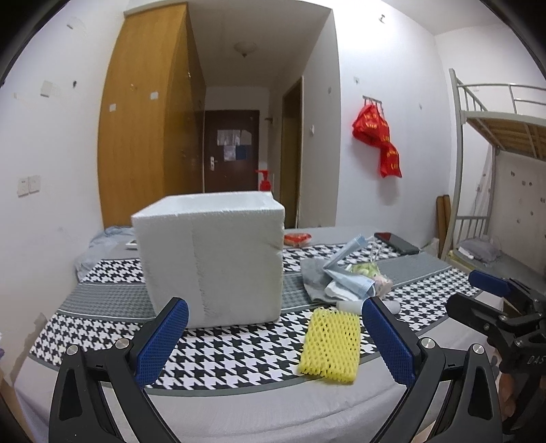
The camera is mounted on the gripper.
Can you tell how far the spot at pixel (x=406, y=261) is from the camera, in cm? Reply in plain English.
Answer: Looks like 46.7 cm.
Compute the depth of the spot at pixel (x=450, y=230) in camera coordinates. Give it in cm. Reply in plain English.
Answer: That's 110.7 cm.
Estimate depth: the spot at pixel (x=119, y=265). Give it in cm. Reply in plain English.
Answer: The depth is 41.2 cm.
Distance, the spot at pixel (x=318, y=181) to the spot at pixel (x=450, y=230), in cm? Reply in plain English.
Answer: Around 119.4 cm, point to point.
